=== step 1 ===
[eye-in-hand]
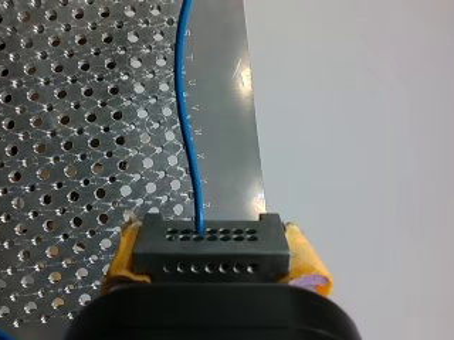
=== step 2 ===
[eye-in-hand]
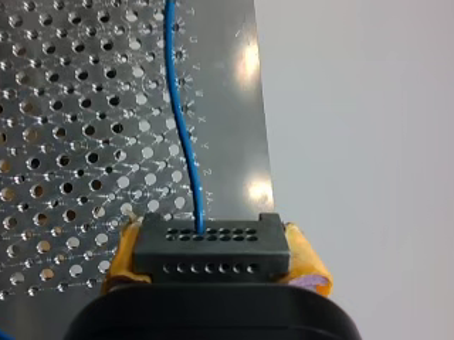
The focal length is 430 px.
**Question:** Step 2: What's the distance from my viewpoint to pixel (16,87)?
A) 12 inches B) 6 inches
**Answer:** A) 12 inches

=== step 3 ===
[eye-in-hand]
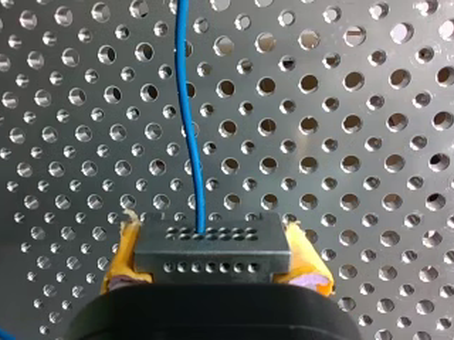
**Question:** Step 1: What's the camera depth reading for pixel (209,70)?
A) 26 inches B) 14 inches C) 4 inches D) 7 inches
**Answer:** B) 14 inches

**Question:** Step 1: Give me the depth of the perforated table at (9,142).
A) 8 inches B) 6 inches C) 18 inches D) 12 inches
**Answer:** D) 12 inches

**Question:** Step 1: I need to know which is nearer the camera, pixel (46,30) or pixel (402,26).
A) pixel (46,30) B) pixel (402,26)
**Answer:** A) pixel (46,30)

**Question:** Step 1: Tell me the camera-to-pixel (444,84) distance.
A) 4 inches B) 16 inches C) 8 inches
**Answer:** B) 16 inches

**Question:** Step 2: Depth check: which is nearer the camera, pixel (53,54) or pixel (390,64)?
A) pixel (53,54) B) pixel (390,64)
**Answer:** A) pixel (53,54)

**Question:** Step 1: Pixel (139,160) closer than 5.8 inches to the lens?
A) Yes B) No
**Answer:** B) No

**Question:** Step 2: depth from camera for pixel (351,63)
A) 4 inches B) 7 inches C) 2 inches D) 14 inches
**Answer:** D) 14 inches

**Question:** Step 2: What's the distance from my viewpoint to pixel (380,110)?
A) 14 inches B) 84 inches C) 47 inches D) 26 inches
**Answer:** A) 14 inches

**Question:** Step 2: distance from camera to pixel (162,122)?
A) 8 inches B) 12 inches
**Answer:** B) 12 inches

